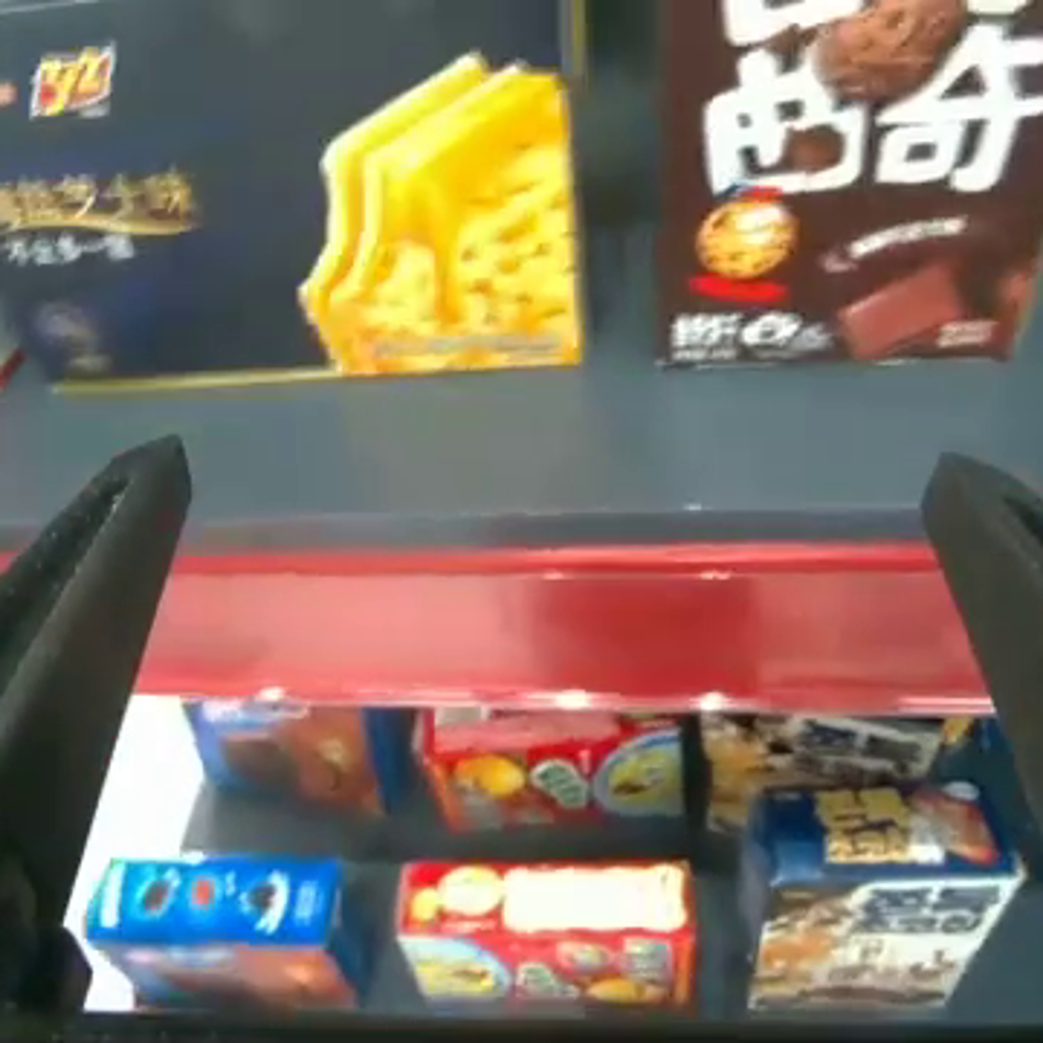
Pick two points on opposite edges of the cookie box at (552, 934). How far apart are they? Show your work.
Physical size: about 15.0 cm
Opposite edges: (398, 934), (693, 934)
Size in the image = 693 - 398 = 295 px
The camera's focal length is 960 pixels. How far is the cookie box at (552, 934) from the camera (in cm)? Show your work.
Depth = focal length * physical size / size in the image = 960 * 15.0 / 295 = 48.8 cm
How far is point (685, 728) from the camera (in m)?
0.588
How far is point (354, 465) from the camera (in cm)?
24.8
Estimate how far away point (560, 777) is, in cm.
59.2
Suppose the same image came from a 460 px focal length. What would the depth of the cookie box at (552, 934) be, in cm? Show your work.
Depth = focal length * physical size / size in the image = 460 * 15.0 / 295 = 23.4 cm
